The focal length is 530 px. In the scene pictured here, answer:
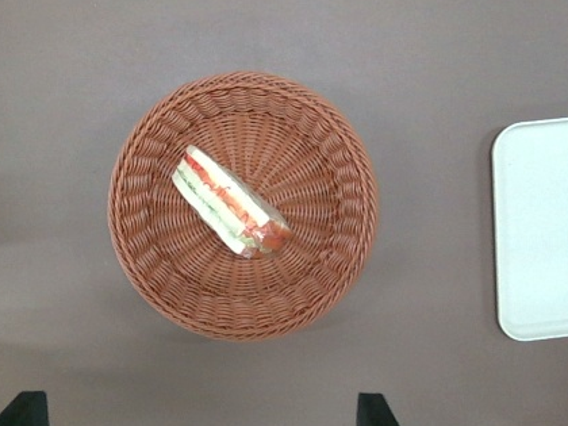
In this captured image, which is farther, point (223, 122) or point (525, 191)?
point (525, 191)

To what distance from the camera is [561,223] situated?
25.79 inches

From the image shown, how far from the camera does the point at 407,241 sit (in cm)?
64.5

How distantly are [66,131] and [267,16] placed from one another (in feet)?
0.88

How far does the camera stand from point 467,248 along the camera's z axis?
651mm

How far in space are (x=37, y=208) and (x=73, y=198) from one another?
0.152ft

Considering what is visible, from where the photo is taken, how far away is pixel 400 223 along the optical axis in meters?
0.64

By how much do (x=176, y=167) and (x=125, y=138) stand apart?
0.232ft

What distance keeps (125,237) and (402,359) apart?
0.37 metres

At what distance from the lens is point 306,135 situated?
60.6 centimetres

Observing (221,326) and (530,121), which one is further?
(530,121)

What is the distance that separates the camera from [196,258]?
2.016 ft

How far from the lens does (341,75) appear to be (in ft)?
2.03

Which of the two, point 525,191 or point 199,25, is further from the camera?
point 525,191

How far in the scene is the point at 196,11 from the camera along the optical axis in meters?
0.60

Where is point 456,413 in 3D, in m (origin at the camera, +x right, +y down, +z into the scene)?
(0.219, 0.255, 0.673)

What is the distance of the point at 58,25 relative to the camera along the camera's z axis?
1.927 ft

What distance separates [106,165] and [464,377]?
0.51 meters

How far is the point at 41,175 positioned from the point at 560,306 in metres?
0.65

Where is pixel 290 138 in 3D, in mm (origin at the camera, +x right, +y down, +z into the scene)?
(6, -85, 606)

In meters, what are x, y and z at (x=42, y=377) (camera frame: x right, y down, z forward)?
(-0.302, 0.207, 0.628)
